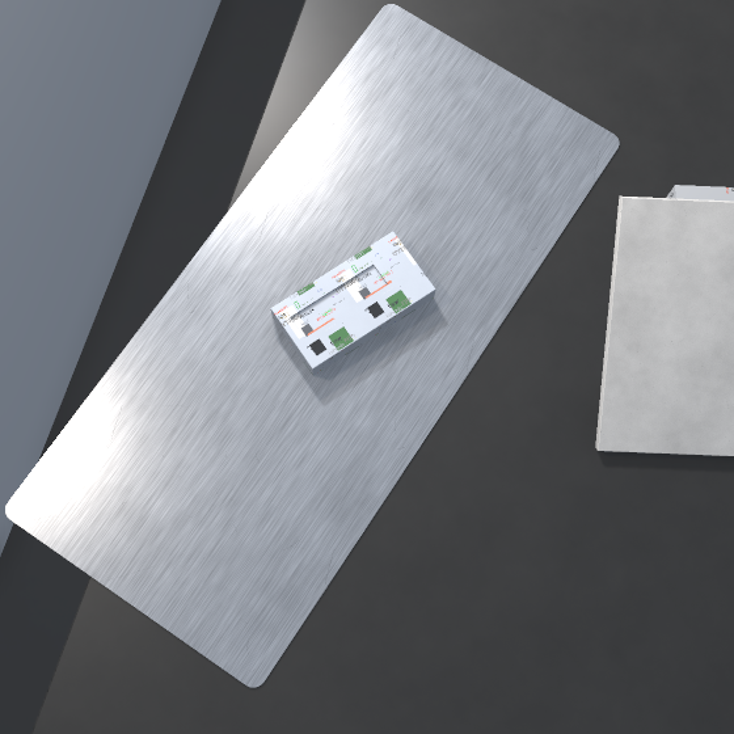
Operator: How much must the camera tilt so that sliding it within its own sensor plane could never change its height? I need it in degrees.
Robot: 15 degrees
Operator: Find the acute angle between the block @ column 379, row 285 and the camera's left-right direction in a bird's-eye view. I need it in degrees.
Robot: 34 degrees
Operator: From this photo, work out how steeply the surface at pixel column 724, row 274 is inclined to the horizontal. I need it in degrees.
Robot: 29 degrees
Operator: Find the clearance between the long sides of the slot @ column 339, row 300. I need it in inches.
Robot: 1.0 inches
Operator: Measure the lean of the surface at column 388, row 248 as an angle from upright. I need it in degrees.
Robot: 90 degrees
